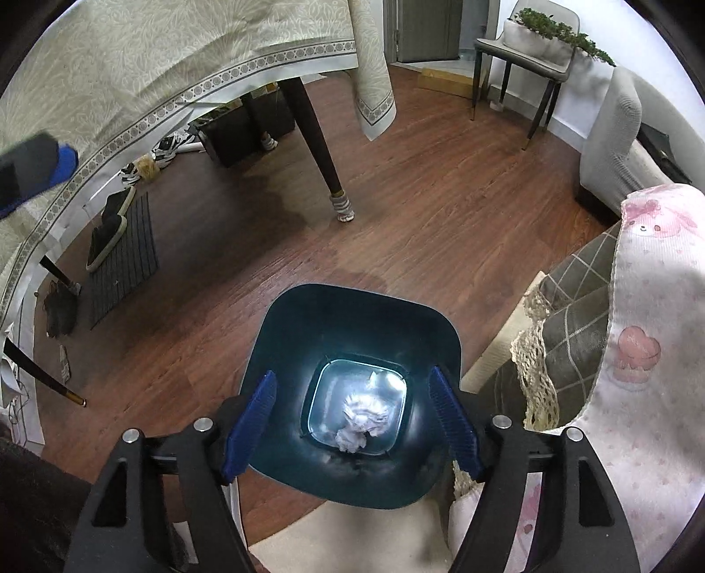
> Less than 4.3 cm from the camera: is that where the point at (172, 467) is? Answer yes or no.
No.
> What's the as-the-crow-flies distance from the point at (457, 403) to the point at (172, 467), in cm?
About 9.6 cm.
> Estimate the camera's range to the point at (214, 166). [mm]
About 931 mm.
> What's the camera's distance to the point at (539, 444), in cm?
About 5.9 cm.
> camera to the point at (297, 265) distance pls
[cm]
About 67.5 cm.
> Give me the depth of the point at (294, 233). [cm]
About 72.1 cm.
